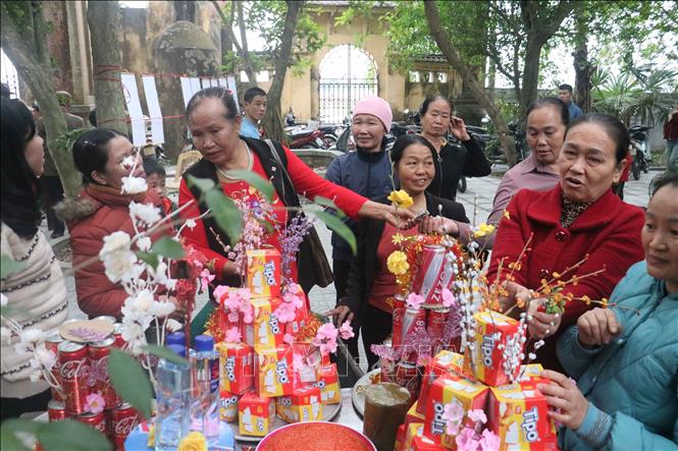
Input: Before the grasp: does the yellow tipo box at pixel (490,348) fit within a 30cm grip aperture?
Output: Yes
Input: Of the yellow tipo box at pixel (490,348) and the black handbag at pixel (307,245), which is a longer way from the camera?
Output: black handbag
